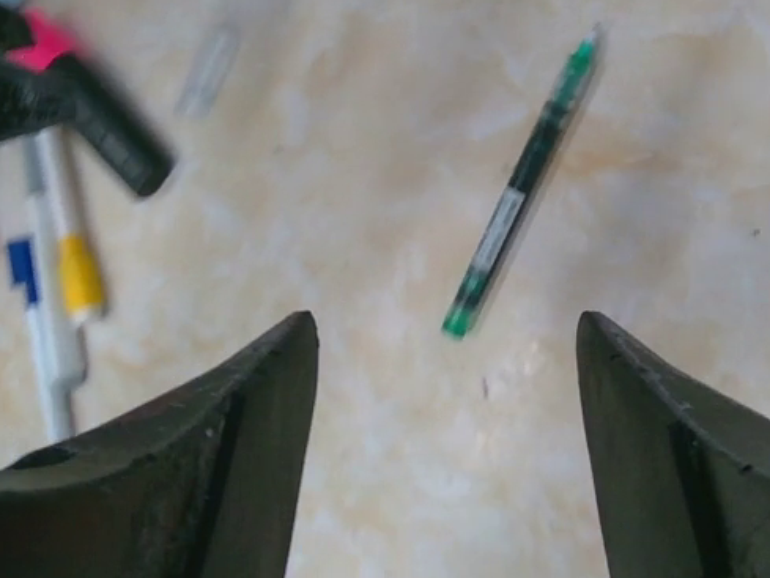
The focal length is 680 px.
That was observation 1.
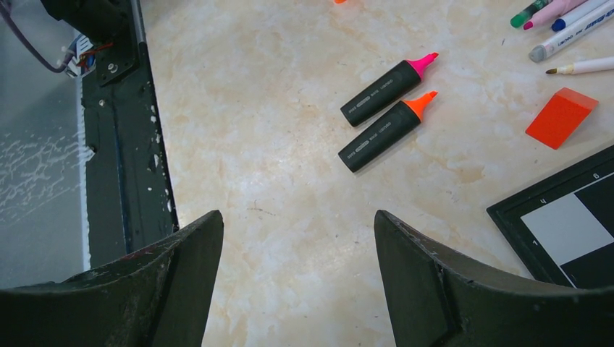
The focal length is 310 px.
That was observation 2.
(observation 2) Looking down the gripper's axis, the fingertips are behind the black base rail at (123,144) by 210 mm.
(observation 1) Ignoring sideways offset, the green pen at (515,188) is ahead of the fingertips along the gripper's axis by 92 mm.
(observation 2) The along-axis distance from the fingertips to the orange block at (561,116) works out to 98 mm.
